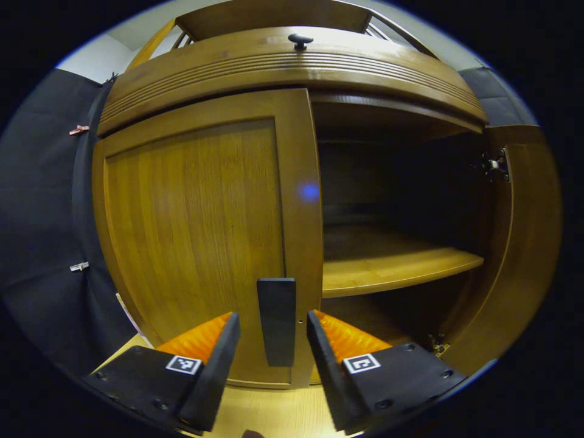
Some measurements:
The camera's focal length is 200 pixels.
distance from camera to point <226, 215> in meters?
About 0.168m
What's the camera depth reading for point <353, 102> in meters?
About 0.158m
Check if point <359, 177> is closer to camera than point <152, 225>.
No
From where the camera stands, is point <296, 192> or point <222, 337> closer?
Point <222, 337>
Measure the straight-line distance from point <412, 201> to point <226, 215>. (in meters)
About 0.449m
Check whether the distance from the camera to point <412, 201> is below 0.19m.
No
